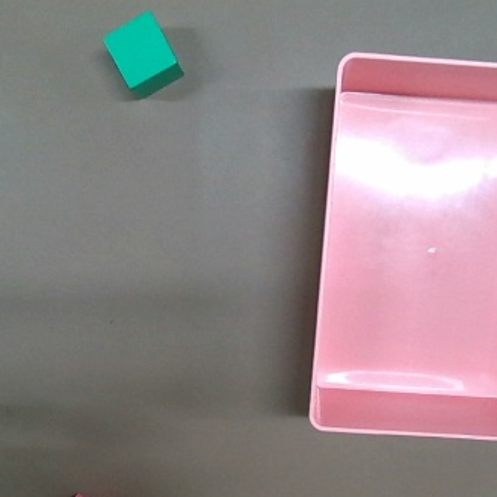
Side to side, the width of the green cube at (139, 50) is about 0.05m.
